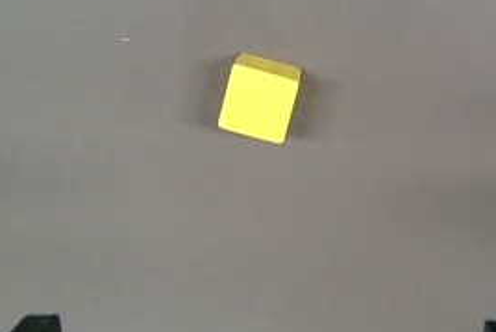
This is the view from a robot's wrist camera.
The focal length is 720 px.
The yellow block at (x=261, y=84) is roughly 5.0 cm across.
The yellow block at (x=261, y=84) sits 51.4 cm from the camera.
